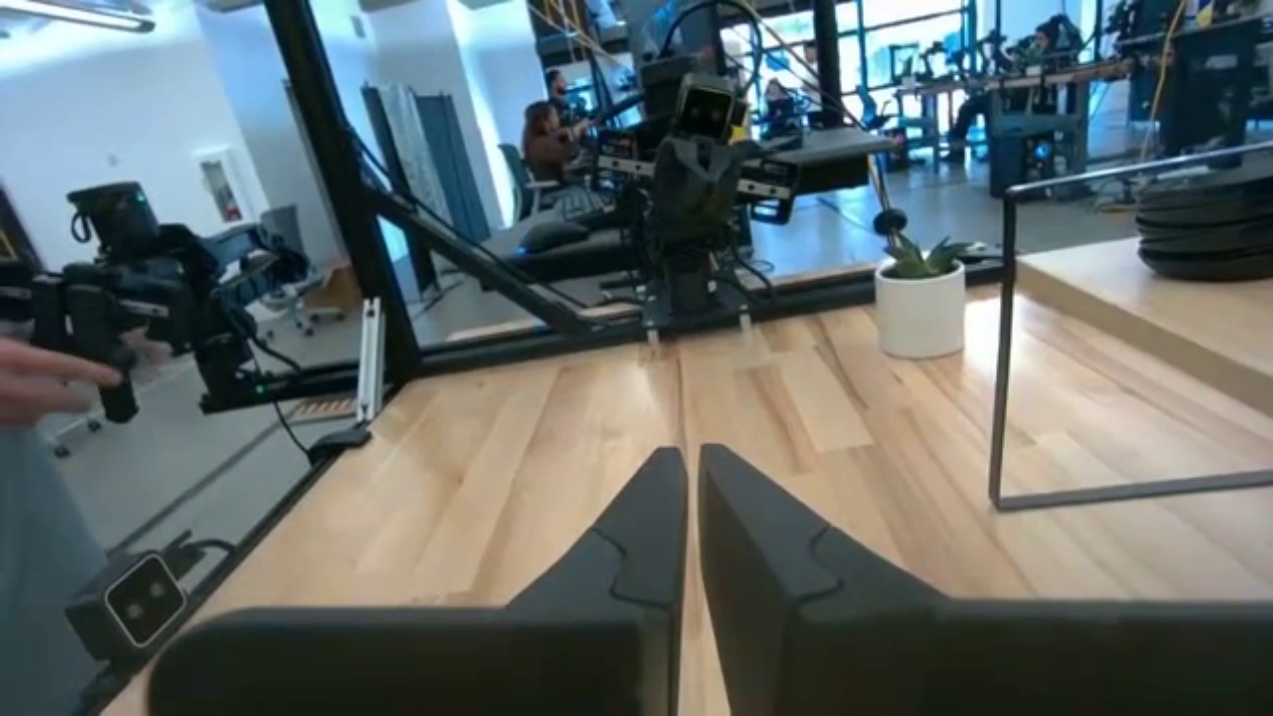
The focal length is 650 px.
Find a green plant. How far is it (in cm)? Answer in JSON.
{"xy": [917, 265], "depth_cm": 57.1}
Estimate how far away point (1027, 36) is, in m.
4.069
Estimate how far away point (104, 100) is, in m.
3.878
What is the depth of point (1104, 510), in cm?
35.2
